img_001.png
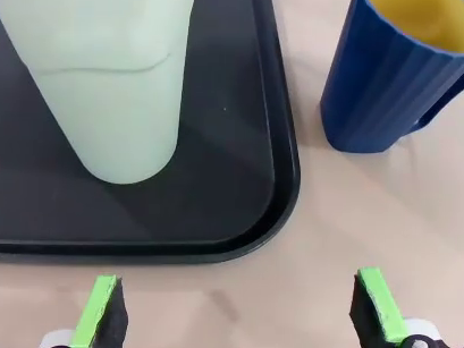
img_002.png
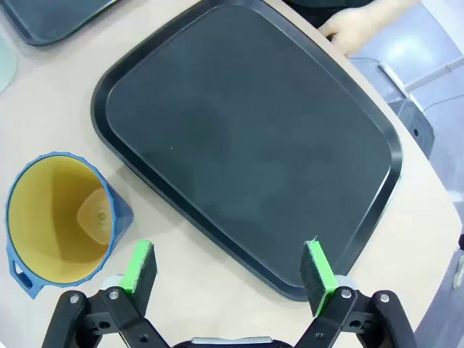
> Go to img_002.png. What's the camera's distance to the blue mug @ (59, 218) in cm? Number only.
18.6
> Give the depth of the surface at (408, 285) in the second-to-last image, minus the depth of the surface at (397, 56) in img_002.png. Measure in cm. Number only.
-121.4
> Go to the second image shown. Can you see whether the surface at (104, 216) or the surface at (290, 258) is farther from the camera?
surface at (290, 258)
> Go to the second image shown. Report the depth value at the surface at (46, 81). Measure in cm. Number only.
23.3
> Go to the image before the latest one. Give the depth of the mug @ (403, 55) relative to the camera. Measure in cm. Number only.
17.8
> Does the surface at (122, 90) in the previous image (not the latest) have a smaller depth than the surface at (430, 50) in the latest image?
yes
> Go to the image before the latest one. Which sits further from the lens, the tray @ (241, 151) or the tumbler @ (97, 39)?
tray
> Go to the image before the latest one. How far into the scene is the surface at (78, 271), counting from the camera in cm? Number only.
22.4
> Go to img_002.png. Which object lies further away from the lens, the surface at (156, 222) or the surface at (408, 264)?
surface at (408, 264)
